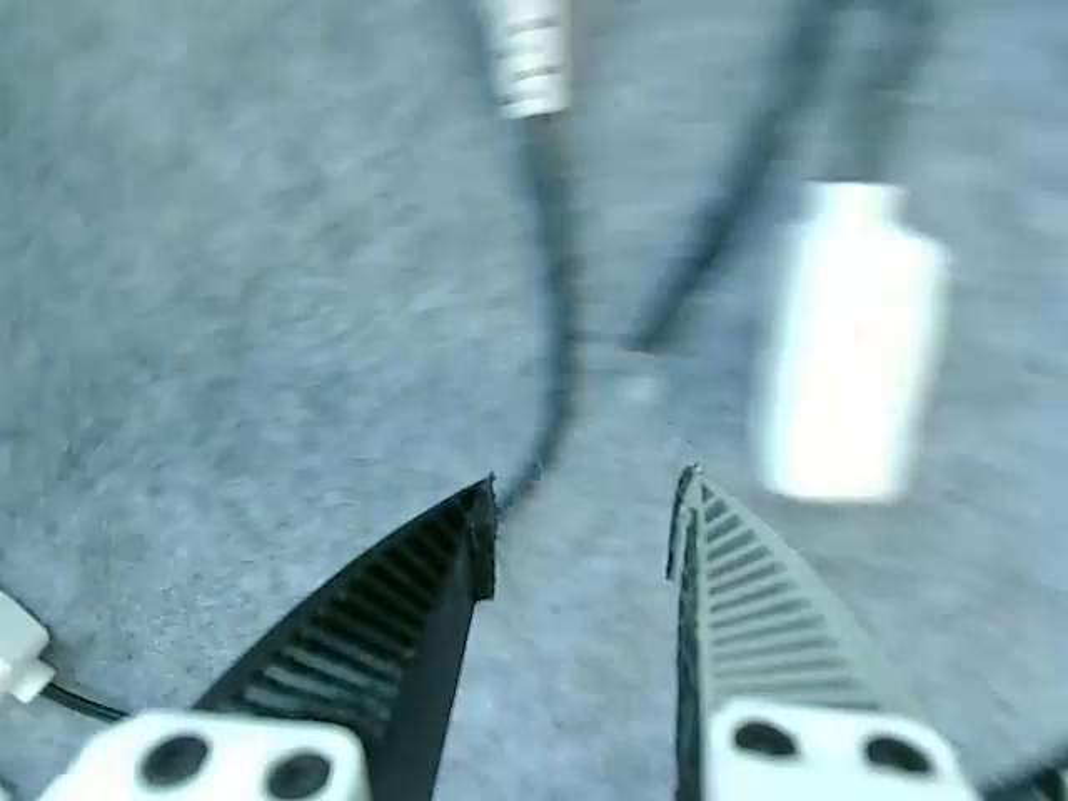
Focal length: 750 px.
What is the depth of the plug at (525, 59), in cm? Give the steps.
Actual size ≈ 1.5 cm
Edges: (493, 59), (569, 59)
Size in pixels = 569 - 493 = 76 px
Distance = focal length * actual size / size in pixels = 750 * 1.5 / 76 = 14.8 cm
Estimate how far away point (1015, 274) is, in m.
0.148
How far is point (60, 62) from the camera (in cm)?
15.1
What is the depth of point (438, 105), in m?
0.147
